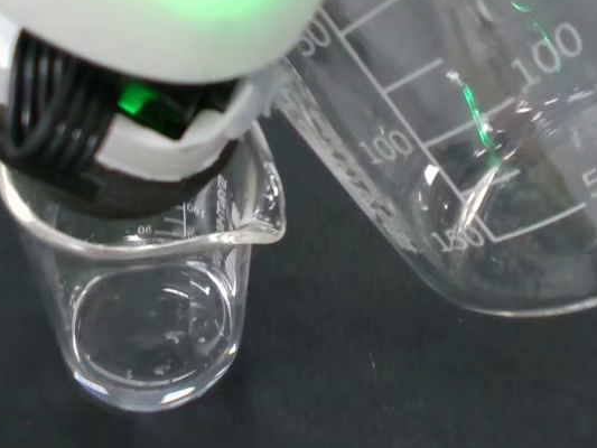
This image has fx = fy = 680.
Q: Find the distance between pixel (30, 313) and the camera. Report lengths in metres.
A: 0.255
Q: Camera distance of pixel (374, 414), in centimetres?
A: 24.5
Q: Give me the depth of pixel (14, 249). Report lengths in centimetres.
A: 27.1
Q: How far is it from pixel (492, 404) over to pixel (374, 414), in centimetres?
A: 4.5
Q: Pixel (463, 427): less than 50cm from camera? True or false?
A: true
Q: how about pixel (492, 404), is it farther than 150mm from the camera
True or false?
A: true
